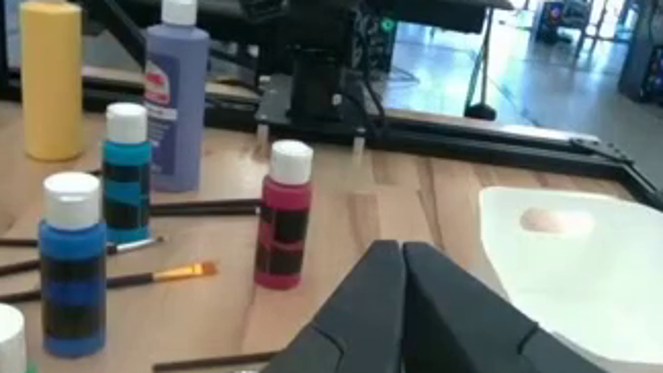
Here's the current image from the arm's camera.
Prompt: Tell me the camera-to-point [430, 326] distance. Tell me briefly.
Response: Maybe 0.082 m.

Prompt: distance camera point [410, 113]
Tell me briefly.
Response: Roughly 0.846 m.

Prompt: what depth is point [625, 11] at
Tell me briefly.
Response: The depth is 4.771 m.

